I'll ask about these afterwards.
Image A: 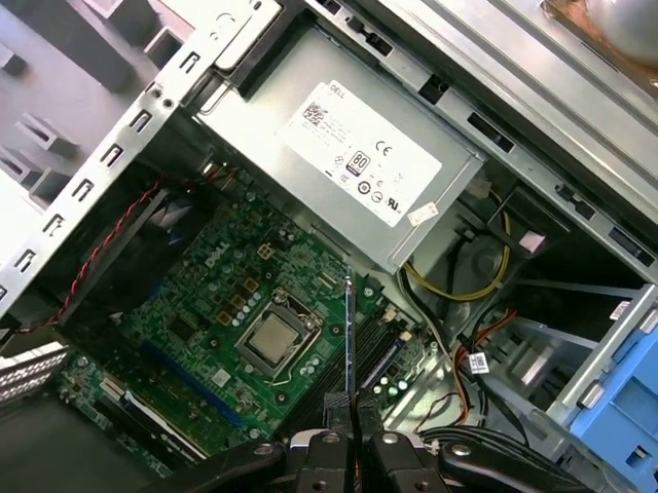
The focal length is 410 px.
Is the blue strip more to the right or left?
Left
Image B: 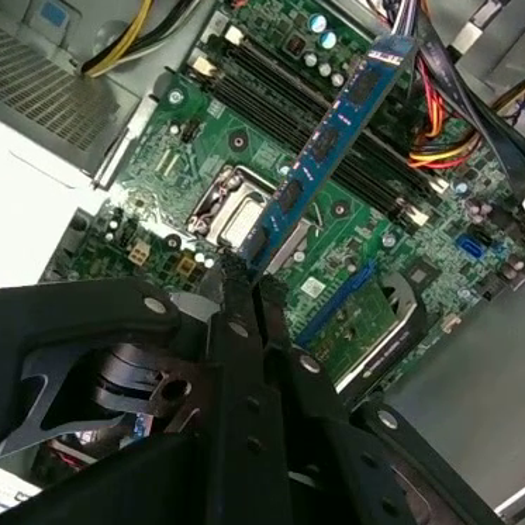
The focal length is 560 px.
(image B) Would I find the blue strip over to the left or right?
Right
